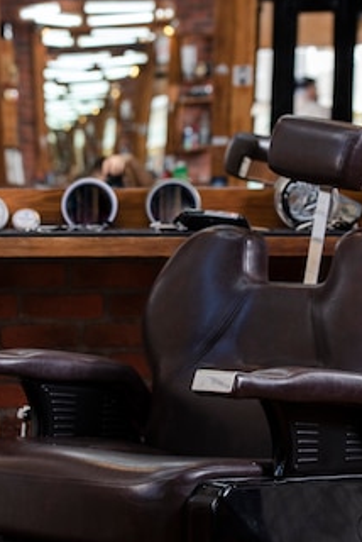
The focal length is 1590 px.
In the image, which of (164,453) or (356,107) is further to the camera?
(356,107)

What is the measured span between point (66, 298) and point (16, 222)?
9.2 inches

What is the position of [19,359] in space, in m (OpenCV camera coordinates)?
(-0.29, 0.16, 2.81)

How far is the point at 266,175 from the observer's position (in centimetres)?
386

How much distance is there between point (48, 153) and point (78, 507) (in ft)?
5.42

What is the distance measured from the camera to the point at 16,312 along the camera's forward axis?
388 centimetres

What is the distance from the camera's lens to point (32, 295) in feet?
12.7

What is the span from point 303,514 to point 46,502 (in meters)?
0.40

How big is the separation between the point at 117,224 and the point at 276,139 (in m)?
0.99

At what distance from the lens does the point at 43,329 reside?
388 cm

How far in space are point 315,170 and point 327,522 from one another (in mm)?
700

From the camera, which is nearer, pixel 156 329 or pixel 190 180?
pixel 156 329

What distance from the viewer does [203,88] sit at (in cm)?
401

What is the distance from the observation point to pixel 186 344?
3.05 m

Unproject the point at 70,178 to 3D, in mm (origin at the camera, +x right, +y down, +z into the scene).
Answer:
(-274, -228, 3932)

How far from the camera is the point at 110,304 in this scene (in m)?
3.89

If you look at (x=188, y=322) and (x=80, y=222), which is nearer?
(x=188, y=322)

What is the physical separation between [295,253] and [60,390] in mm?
820

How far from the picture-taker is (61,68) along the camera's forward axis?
13.4ft

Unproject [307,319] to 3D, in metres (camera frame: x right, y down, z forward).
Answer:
(0.24, 0.09, 2.98)

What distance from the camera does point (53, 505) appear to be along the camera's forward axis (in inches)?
98.0
